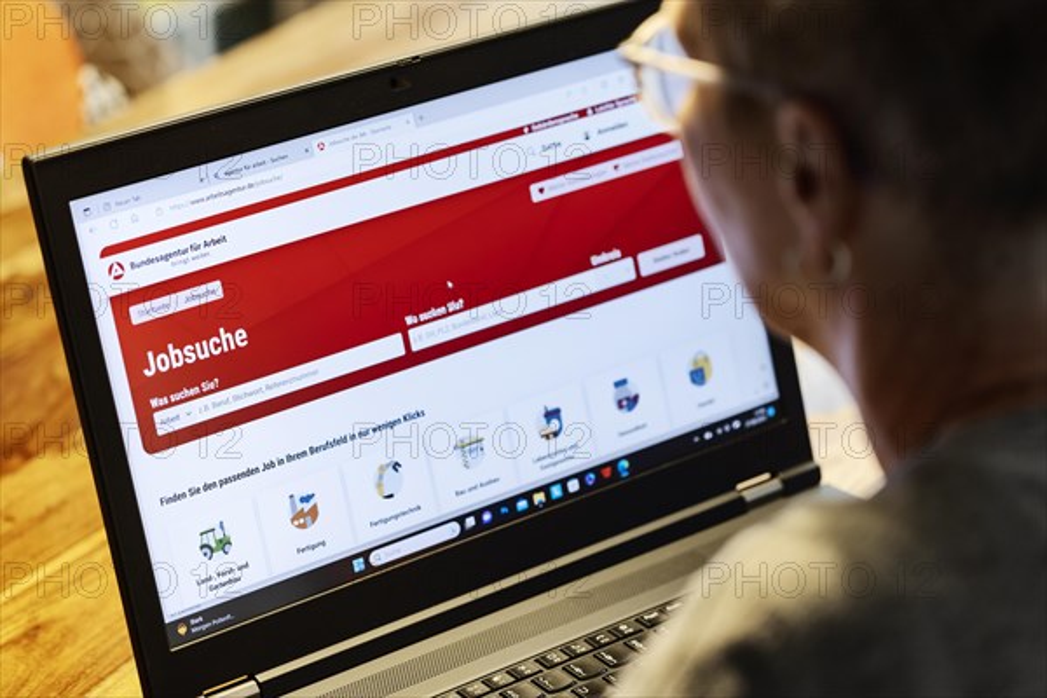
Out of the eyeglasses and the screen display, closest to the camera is the eyeglasses.
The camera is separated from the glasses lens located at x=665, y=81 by 942 millimeters.
